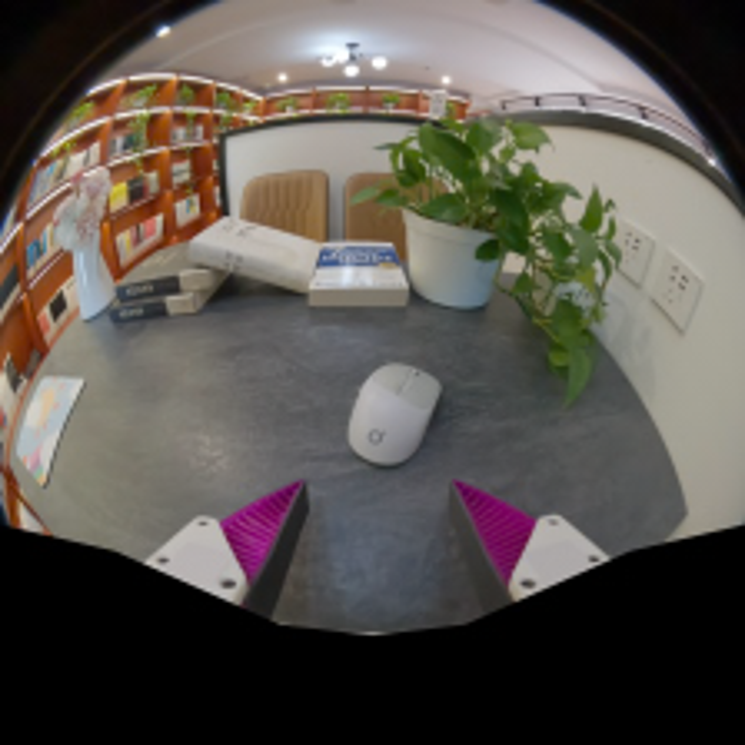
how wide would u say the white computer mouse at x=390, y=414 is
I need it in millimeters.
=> 59
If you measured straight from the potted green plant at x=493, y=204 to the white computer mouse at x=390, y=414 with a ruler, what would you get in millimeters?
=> 239
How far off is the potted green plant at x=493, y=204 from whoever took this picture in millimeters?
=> 250
